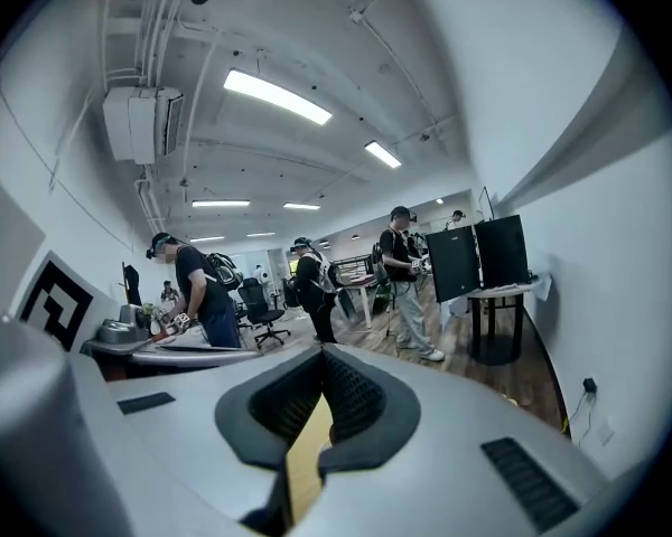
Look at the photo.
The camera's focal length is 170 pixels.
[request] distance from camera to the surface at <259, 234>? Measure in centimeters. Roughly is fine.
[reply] ~546 centimeters.
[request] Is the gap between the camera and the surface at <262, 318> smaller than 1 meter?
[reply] No.
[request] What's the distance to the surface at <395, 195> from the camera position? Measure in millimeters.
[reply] ~4487 millimeters.
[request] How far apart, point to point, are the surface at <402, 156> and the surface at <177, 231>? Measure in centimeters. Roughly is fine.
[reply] ~737 centimeters.
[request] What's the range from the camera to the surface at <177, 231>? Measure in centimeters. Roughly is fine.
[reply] ~446 centimeters.
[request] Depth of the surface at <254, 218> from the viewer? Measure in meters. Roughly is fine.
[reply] ~5.49 meters.
